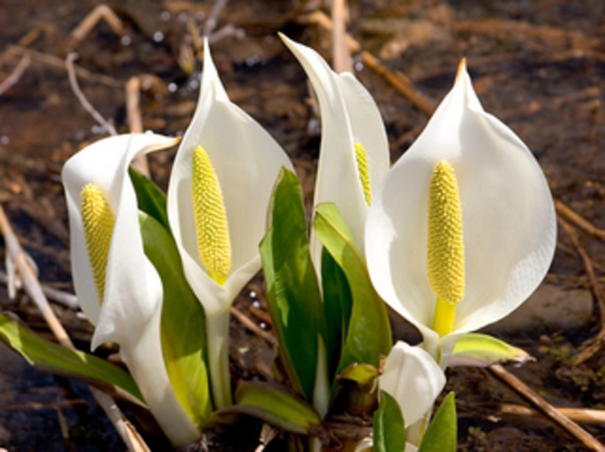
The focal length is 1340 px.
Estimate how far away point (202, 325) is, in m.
0.59
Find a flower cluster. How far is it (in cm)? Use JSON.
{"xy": [324, 280], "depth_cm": 56.6}
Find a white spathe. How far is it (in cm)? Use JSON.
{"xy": [242, 205], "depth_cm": 57.6}
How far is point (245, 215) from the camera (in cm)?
57.7
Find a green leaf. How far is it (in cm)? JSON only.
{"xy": [292, 284], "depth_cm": 55.5}
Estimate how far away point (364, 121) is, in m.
0.56
